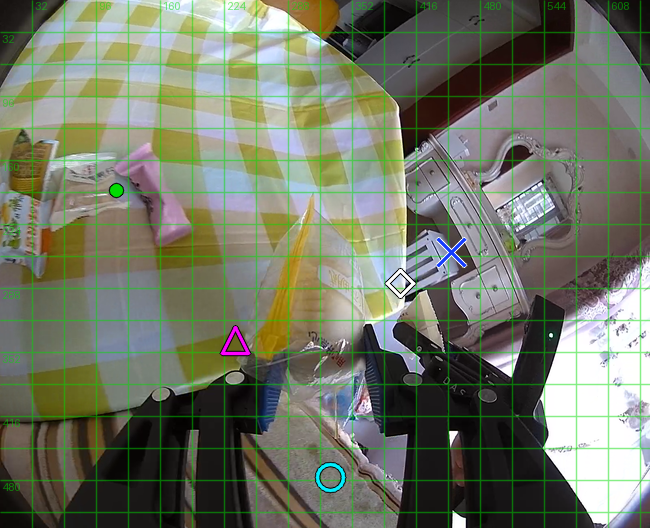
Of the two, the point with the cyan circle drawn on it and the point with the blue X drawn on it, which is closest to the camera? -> The point with the cyan circle drawn on it.
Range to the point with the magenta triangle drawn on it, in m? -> 0.170 m.
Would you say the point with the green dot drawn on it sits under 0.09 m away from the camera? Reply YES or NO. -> NO.
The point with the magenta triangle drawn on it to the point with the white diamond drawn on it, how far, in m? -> 0.269 m.
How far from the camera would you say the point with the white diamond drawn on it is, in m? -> 0.368 m.
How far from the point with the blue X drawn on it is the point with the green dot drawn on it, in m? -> 1.480 m.
